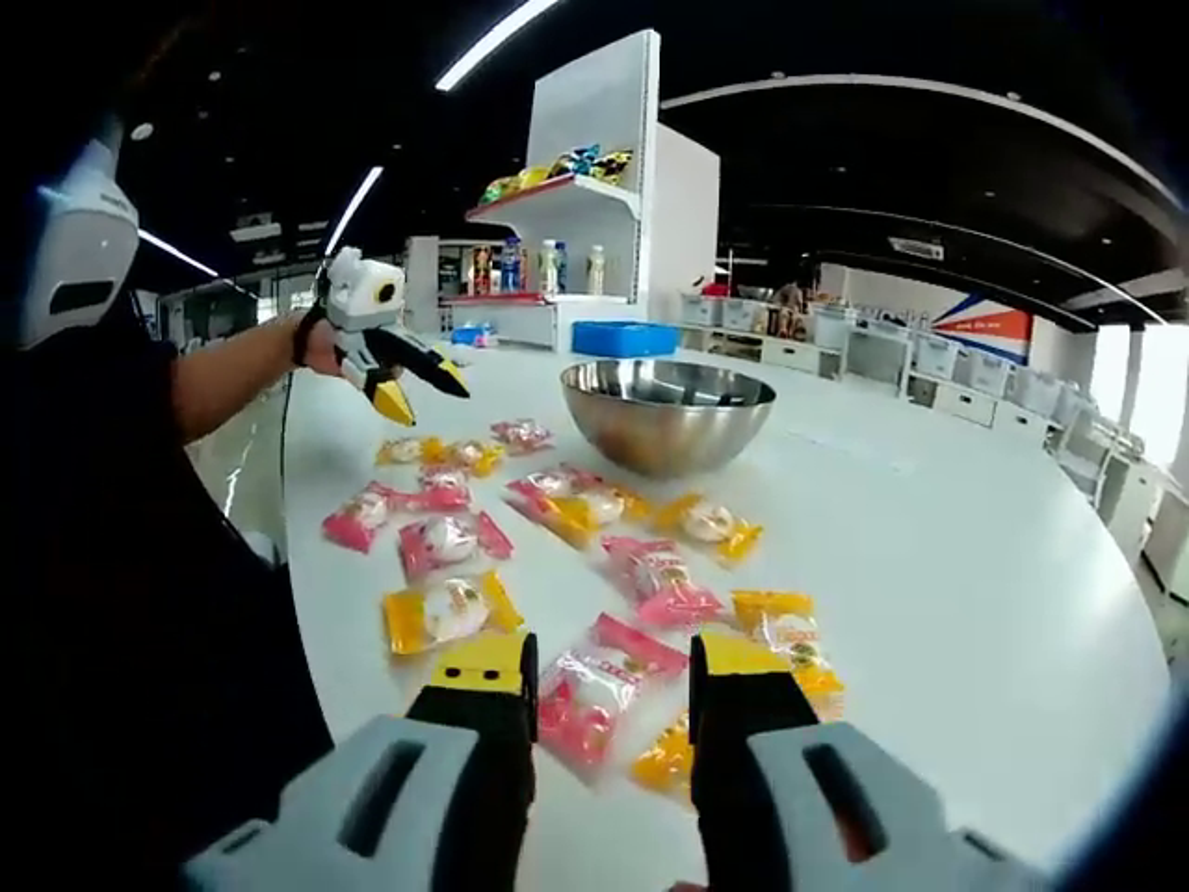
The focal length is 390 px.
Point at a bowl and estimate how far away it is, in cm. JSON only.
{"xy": [658, 417], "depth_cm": 27.8}
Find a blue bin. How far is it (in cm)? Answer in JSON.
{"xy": [601, 339], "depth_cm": 103.1}
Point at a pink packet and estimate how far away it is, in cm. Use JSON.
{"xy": [597, 679], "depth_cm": 14.3}
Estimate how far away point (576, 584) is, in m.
0.225
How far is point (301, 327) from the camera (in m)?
0.316
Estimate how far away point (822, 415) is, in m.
0.615
